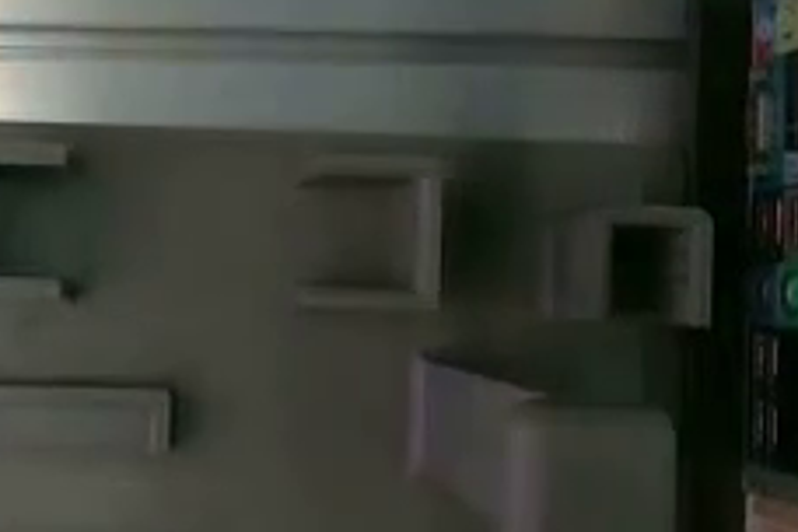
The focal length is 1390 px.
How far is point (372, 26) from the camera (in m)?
0.39
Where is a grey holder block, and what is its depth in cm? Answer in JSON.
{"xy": [628, 260], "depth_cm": 37.4}
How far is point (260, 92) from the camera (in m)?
0.39
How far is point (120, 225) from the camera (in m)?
0.38
